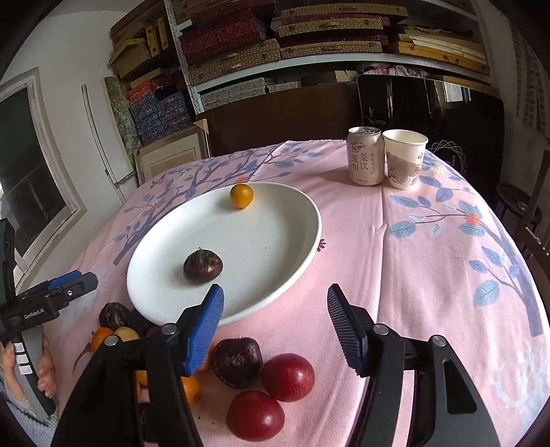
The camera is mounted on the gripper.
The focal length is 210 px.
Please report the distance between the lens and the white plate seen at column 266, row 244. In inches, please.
Roughly 10.2 in from the viewpoint.
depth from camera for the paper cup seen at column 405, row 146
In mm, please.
The camera is 237 mm from the paper cup seen at column 405, row 146.
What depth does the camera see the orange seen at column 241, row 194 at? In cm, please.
About 31.4 cm from the camera.
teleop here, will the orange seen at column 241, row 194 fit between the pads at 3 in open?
yes
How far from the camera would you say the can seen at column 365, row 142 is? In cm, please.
Roughly 27.8 cm from the viewpoint.
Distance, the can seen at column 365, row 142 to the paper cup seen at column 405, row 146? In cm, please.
Around 6.4 cm, point to point.
